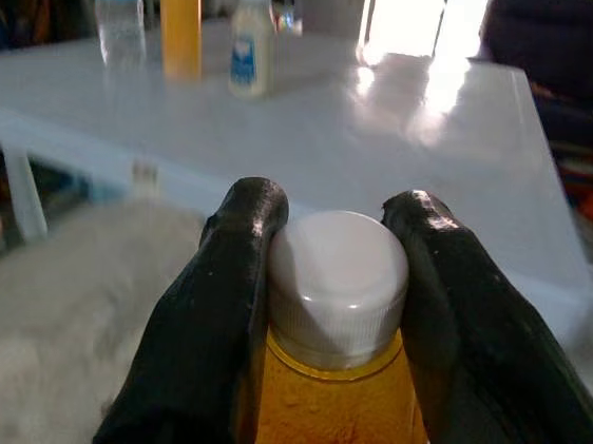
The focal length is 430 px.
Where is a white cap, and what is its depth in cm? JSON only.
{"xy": [336, 264], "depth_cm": 7.8}
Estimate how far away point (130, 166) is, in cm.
40.4
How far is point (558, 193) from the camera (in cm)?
43.0
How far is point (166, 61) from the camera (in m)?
0.60
